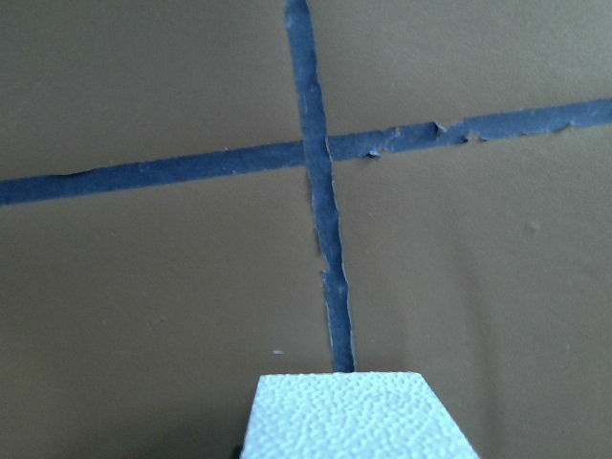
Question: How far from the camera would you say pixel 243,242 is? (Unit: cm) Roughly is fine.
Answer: 17

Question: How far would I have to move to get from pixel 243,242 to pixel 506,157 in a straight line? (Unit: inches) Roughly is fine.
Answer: 4

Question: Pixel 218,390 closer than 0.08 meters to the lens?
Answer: nope

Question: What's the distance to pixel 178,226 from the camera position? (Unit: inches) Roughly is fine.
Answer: 7

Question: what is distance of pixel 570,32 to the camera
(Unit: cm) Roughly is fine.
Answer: 17

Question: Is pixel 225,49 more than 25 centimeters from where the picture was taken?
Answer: nope

